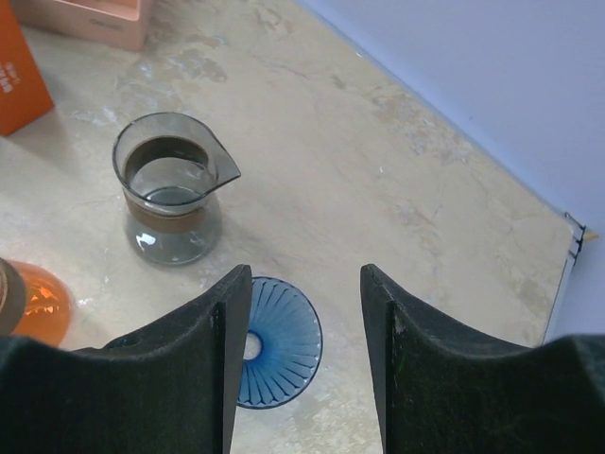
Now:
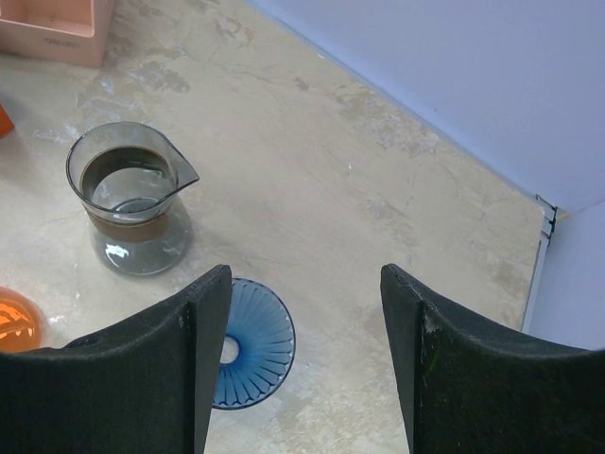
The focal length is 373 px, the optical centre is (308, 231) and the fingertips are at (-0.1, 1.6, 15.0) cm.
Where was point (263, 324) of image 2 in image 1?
[289, 325]
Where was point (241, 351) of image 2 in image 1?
[263, 348]
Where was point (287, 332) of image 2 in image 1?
[314, 335]
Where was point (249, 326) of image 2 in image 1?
[274, 325]
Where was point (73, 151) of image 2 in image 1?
[120, 137]
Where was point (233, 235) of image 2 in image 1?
[261, 230]
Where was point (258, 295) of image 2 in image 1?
[287, 295]
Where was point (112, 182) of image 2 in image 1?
[149, 168]
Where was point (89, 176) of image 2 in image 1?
[132, 163]
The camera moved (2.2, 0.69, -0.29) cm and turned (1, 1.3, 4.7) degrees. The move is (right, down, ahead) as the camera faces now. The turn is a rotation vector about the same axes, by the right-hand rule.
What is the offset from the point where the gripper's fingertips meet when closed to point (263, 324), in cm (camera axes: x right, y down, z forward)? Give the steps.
In image 1: (289, 325)
Lens distortion: small
With the camera's turn undone = (289, 325) rotated by (-1, -1.3, -4.7) degrees = (288, 334)
Disparity in x = 288 - 263 = 25 px
Pixels from centre = 288 - 308 = -20 px
Depth = (focal length · move right - pixels from centre · move ahead) / disparity = (373 · 2.2 - (-20) · (-0.29)) / 25 = (820.6 - 5.8) / 25 = 814.8 / 25 = 32.6 cm
Right of the camera = (x - centre x) · depth / focal length = (263 - 308) · 32.6 / 373 = -3.9 cm
Down from the camera = (y - centre y) · depth / focal length = (324 - 231) · 32.6 / 373 = 8.1 cm
From the fingertips = (right, down, depth) - fingertips = (-3.9, 8.1, 32.6) - (-0.1, 1.6, 15.0) = (-3.8, 6.5, 17.6) cm
Between the fingers? no
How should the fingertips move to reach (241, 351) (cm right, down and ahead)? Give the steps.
In image 1: (263, 348)
Lens distortion: small
With the camera's turn undone = (263, 348) rotated by (-1, -1.3, -4.7) degrees = (264, 359)
Disparity in x = 264 - 241 = 23 px
Pixels from centre = 264 - 308 = -44 px
Depth = (focal length · move right - pixels from centre · move ahead) / disparity = (373 · 2.2 - (-44) · (-0.29)) / 23 = (820.6 - 12.76) / 23 = 807.84 / 23 = 35.1 cm
Right of the camera = (x - centre x) · depth / focal length = (241 - 308) · 35.1 / 373 = -6.3 cm
Down from the camera = (y - centre y) · depth / focal length = (351 - 231) · 35.1 / 373 = 11.3 cm
From the fingertips = (right, down, depth) - fingertips = (-6.3, 11.3, 35.1) - (-0.1, 1.6, 15.0) = (-6.2, 9.7, 20.1) cm
Between the fingers? no
